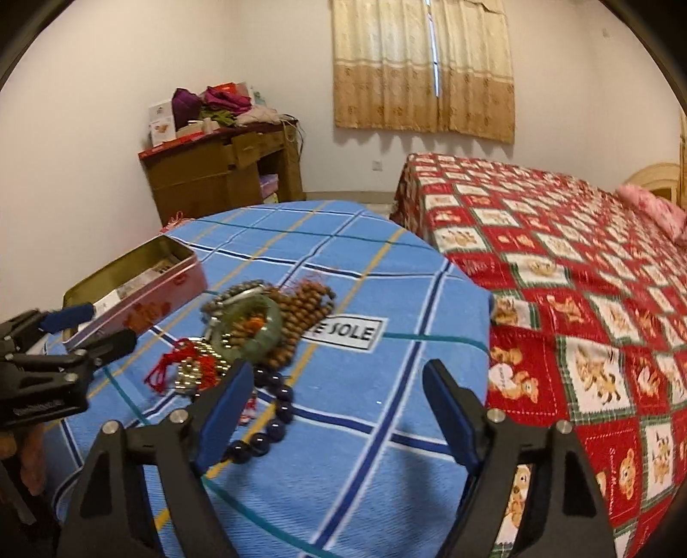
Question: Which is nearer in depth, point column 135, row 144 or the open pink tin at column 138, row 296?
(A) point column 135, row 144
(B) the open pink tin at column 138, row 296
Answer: (B)

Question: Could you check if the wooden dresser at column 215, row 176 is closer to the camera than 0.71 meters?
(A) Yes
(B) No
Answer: (B)

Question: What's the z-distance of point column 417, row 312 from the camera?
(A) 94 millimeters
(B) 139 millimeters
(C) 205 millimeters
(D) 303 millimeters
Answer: (C)

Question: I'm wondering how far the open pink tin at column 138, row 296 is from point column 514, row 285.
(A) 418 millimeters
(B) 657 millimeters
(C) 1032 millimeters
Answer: (A)

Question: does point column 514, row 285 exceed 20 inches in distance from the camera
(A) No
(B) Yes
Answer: (A)

